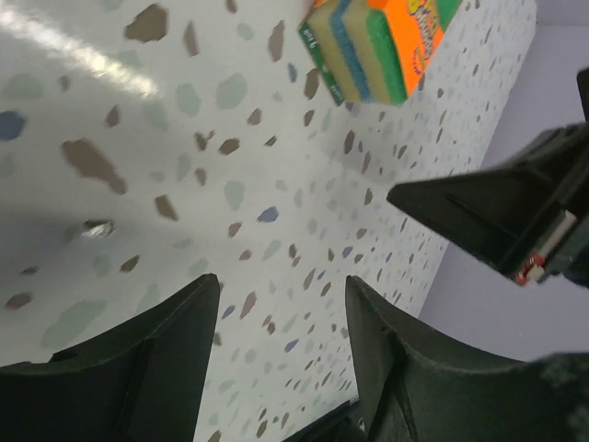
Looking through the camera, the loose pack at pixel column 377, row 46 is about 19.5 cm away.
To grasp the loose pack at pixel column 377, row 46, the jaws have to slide right.
